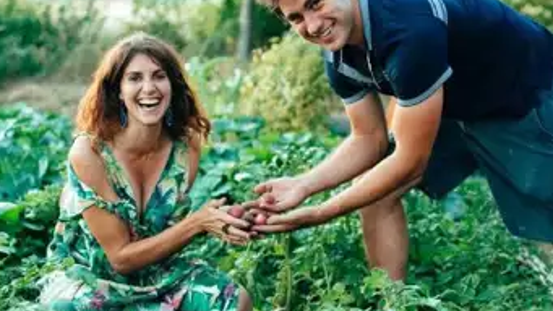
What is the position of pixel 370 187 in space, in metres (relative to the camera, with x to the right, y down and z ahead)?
(0.28, 0.10, 3.38)

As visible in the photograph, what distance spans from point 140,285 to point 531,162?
128 centimetres

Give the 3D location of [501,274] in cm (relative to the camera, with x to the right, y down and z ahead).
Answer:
(84, 45, 419)

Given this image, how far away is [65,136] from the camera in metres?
6.88

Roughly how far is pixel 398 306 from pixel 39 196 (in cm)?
217

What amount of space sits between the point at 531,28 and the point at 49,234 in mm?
2190

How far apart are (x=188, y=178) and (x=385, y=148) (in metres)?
0.68

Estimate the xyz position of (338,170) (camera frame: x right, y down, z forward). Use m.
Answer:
(0.21, 0.05, 3.74)

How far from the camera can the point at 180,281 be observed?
3518 mm

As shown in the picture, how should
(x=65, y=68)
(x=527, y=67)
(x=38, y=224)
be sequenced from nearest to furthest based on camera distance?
(x=527, y=67)
(x=38, y=224)
(x=65, y=68)

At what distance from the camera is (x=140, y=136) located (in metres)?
3.56

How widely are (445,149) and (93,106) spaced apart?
1.19 metres

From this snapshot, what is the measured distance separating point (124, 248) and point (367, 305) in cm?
86

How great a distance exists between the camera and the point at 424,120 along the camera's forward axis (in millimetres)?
3210

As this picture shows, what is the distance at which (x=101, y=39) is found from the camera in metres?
13.2

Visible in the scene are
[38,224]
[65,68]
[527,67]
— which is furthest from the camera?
[65,68]

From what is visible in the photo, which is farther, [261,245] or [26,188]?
[26,188]

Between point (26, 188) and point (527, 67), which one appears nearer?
point (527, 67)

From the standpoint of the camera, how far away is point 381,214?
378 centimetres

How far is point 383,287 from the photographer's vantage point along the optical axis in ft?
9.84

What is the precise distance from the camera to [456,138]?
3.80 meters

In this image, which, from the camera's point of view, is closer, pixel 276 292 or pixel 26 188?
pixel 276 292

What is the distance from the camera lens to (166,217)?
358 cm
